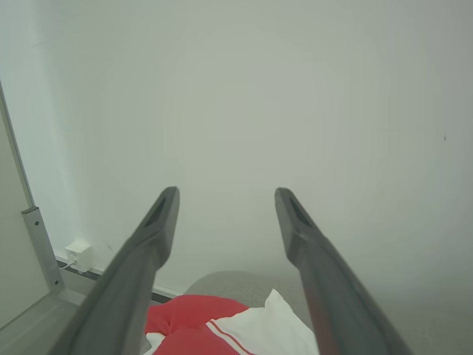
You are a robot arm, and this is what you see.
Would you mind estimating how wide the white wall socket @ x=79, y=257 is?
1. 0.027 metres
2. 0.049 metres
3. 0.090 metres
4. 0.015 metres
3

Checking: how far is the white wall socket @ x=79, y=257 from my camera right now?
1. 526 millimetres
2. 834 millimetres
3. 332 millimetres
2

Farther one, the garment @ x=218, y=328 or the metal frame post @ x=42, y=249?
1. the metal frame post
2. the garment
1

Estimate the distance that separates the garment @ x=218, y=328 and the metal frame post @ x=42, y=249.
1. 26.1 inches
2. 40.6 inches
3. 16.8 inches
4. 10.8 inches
1

